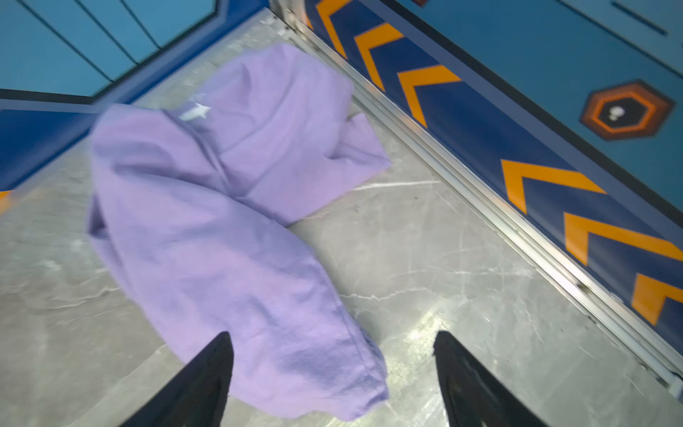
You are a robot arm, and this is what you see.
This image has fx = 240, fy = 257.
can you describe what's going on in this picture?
a crumpled lilac cloth is lying on a grey, marble-looking surface, with two dark gripper fingers poking in at the bottom. along the top and right are blue panels, and the right one has orange chevrons and a hexagon shape on it.
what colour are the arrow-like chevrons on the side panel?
orange
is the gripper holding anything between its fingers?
no, there's nothing gripped between the fingers.
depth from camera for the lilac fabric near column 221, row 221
22.9 cm
